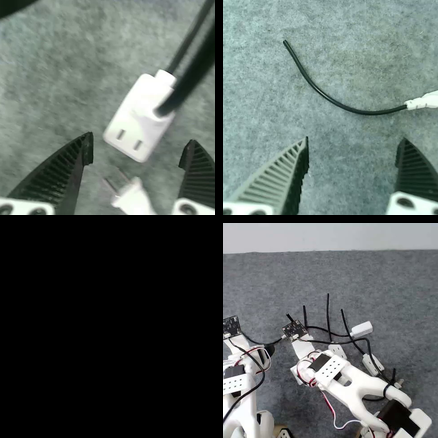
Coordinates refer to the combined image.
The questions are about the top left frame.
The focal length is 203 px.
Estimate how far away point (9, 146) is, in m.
0.159
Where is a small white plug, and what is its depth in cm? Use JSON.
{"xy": [131, 196], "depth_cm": 14.4}
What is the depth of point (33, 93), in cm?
15.3
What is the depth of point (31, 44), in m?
0.149
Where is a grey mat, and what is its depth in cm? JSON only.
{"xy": [29, 80], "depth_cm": 15.2}
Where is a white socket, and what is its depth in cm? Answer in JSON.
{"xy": [137, 125], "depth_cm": 14.4}
